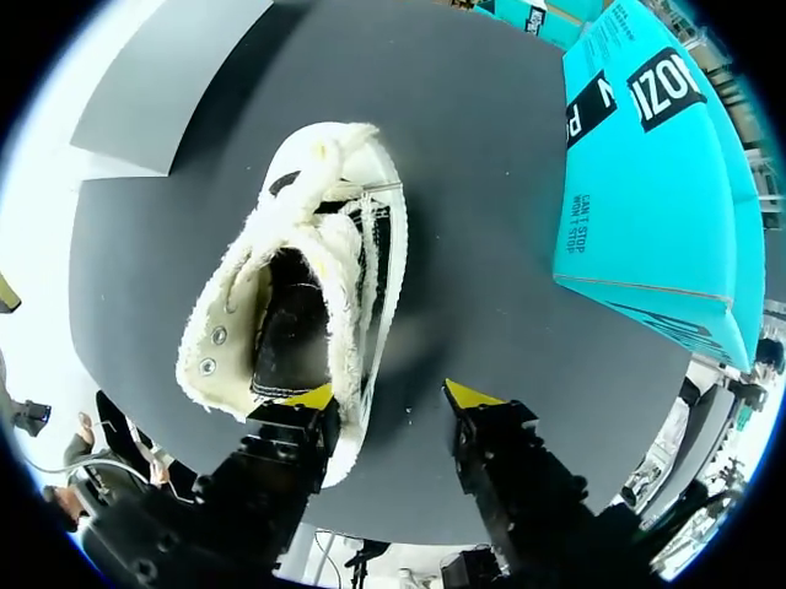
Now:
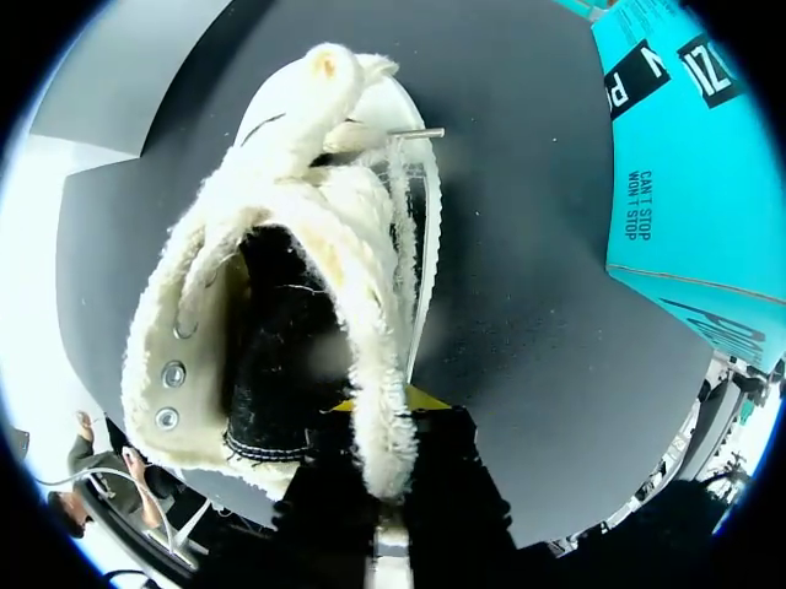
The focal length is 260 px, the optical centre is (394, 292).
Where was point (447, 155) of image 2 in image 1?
[418, 191]
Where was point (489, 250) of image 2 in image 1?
[448, 264]
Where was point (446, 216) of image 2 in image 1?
[412, 240]
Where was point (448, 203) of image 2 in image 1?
[415, 229]
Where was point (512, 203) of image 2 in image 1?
[469, 227]
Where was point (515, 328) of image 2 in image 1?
[471, 325]
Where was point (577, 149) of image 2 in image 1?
[533, 177]
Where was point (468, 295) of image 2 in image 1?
[432, 298]
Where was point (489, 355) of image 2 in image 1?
[450, 346]
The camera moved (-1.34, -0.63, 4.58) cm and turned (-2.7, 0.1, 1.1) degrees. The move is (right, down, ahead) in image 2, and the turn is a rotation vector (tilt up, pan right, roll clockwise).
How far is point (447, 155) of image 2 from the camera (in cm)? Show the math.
In image 1: (418, 191)
Lens distortion: too large to triangulate
Depth by eye: about 12.3 cm
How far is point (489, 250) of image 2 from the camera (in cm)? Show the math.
In image 1: (448, 264)
Lens distortion: small
Without the rotation = (448, 264) rotated by (2.7, -0.1, -1.1) degrees = (447, 251)
Shift in x = 447 - 489 = -42 px
Pixels from centre = 447 - 394 = 53 px
Depth = (focal length * move right - pixels from centre * move ahead) / shift = (260 * (-1.34) - 53 * 4.58) / (-42) = (-348.4 - 242.74) / (-42) = -591.14 / (-42) = 14.1 cm
